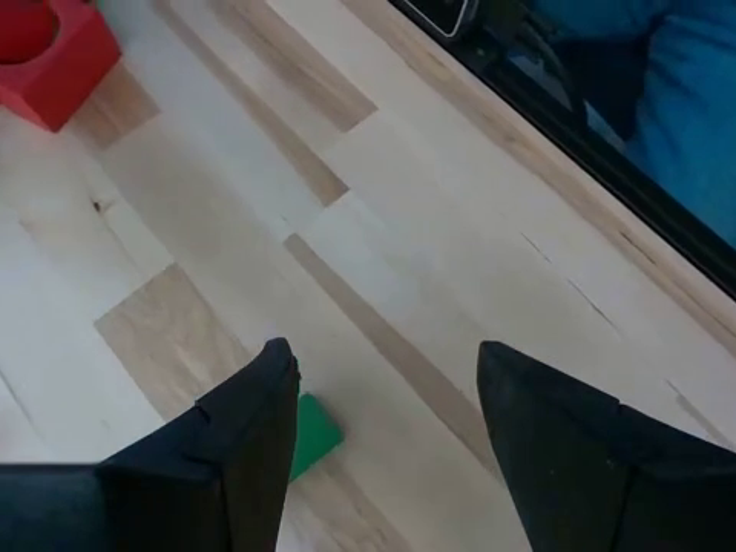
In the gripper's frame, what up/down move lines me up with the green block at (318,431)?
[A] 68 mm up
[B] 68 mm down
B
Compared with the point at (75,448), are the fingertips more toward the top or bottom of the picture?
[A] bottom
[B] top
B
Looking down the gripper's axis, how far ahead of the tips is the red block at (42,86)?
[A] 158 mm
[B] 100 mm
A
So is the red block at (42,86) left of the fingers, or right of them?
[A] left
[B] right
A
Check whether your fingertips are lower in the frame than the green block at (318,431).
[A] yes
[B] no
B
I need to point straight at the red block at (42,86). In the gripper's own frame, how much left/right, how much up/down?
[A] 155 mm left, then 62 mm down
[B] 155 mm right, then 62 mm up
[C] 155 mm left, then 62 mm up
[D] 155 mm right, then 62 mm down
C
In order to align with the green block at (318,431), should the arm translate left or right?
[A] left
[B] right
A
